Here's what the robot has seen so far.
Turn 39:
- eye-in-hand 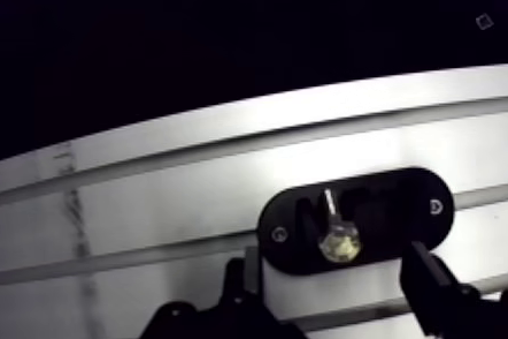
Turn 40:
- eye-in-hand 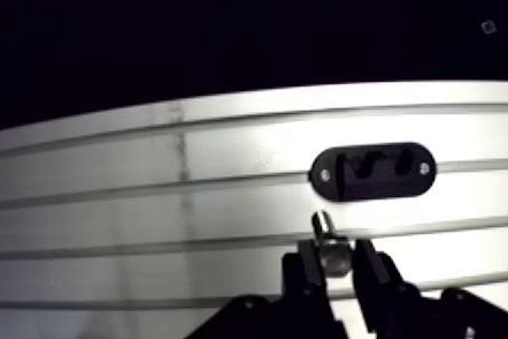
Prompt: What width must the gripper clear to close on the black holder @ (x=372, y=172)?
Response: ~4.4 cm

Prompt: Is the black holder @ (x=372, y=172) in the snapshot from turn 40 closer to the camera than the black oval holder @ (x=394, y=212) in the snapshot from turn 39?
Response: no

